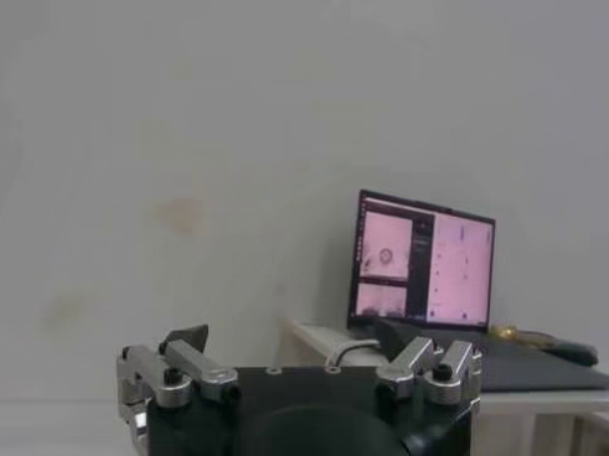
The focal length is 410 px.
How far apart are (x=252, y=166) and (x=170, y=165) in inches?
5.80

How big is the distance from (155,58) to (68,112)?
166 millimetres

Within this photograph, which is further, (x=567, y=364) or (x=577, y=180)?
(x=577, y=180)

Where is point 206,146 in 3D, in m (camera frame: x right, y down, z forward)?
(-0.173, -0.143, 0.711)

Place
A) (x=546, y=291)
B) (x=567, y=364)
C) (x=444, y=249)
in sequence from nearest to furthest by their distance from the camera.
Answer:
(x=567, y=364) < (x=444, y=249) < (x=546, y=291)

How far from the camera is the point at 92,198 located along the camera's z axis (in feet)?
2.066

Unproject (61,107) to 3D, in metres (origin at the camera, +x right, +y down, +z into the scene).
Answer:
(-0.377, -0.187, 0.606)

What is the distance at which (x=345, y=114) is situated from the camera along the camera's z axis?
83.0cm

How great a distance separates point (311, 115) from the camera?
79.8cm

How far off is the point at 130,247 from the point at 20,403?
0.283 m

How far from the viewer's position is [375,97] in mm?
858

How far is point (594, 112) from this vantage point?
1102 mm

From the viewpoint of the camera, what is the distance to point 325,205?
81.6 centimetres

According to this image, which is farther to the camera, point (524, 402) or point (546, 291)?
point (546, 291)

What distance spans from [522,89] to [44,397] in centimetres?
117.3

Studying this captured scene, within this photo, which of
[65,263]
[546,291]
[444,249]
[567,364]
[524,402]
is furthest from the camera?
[546,291]

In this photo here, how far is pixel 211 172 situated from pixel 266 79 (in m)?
0.203

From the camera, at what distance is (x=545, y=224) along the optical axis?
104.8cm

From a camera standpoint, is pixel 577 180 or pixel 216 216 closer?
pixel 216 216

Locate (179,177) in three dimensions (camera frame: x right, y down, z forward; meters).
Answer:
(-0.216, -0.086, 0.691)

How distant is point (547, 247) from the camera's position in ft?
3.449

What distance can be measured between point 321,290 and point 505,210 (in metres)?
0.509

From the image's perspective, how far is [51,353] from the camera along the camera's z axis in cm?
60.6
